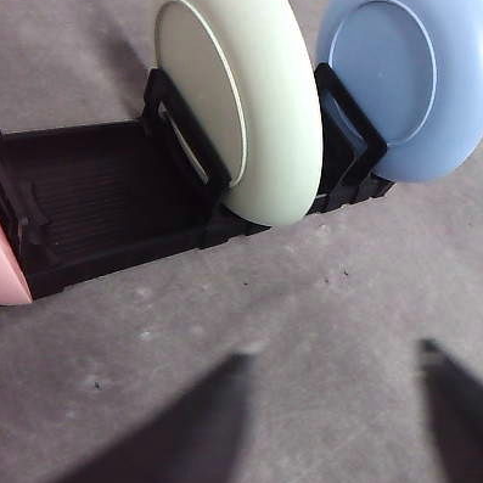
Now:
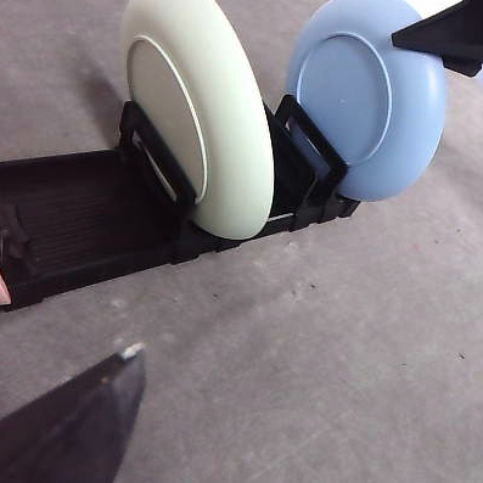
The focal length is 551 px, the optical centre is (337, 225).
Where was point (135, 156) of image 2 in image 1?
[160, 129]
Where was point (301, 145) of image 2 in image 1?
[337, 121]
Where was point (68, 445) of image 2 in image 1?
on the gripper
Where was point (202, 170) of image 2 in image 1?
[240, 152]
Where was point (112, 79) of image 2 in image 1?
[132, 40]
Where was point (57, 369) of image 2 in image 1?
[80, 366]
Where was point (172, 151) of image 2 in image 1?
[204, 127]
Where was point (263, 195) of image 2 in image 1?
[308, 182]
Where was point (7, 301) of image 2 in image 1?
[27, 299]
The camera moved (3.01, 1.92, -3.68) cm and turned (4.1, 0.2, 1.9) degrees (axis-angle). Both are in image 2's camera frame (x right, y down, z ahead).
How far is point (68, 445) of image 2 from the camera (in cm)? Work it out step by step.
Match in image 1: it moves with the camera, so can't triangulate
Depth by eye ≈ 9.4 cm
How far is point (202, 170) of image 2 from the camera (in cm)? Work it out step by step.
Match in image 1: (240, 152)
Lens distortion: small
Corrected for the turn = (240, 152) rotated by (-4.1, -0.2, -1.9) degrees = (237, 195)
Parallax in x = 237 - 202 = 35 px
Pixels from centre = 237 - 337 = -100 px
Depth = (focal length × move right - pixels from centre × move ahead) / parallax = (551 × 3.01 - (-100) × (-3.68)) / 35 = (1658.51 - 368) / 35 = 1290.51 / 35 = 36.9 cm
